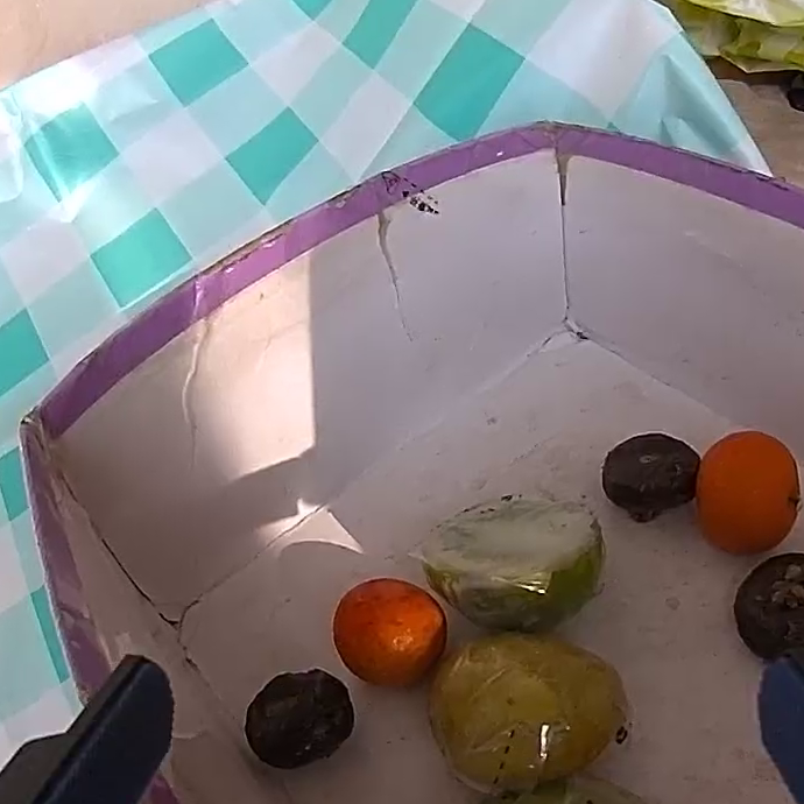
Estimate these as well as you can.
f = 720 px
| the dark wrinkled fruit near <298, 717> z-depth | 21 centimeters. |
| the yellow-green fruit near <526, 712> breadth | 6 centimeters. |
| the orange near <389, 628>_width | 4 centimeters. |
